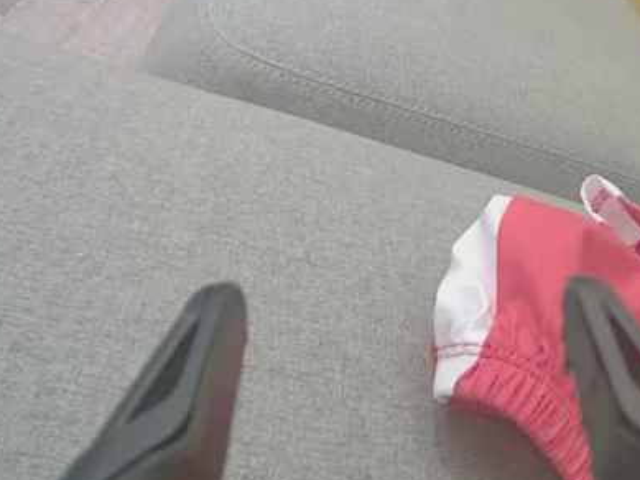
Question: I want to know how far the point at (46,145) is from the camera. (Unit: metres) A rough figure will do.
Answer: 0.33 metres

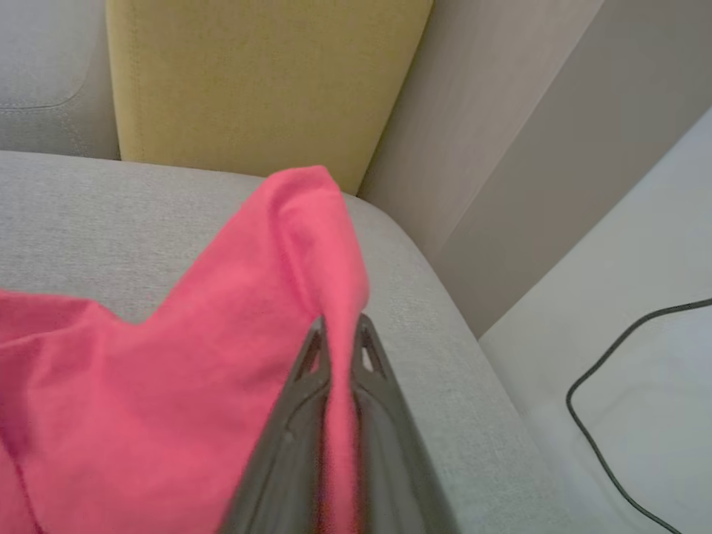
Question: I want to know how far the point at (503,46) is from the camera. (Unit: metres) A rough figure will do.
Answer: 0.36 metres

